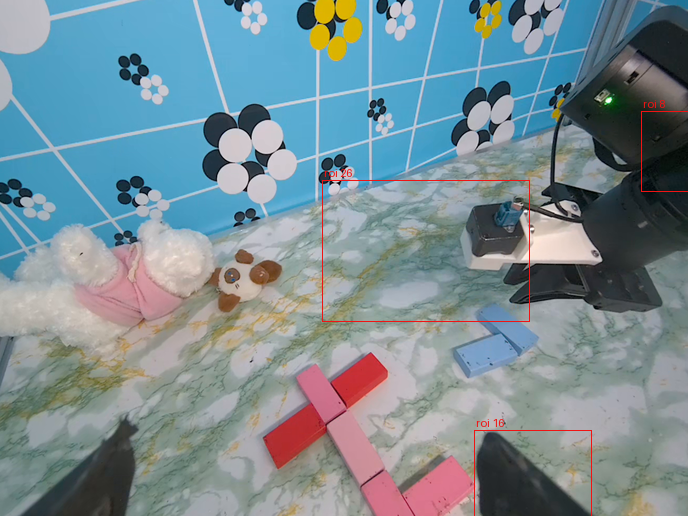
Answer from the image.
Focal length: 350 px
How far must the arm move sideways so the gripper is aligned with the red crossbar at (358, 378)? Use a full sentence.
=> The left/right displacement of the red crossbar at (358, 378) relative to the tool tip is 7.0cm right.
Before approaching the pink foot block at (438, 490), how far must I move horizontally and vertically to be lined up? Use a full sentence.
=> The horizontal and vertical correction to target the pink foot block at (438, 490) is 12.6cm right and 23.7cm down.
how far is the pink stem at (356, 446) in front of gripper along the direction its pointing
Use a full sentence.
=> The approach-axis offset between the TCP and the pink stem at (356, 446) is 17.0cm.
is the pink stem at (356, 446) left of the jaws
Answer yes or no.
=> no
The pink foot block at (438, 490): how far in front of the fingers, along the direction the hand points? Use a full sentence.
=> Moving straight along its axis, the tool tip reaches the level of the pink foot block at (438, 490) after 13.1cm.
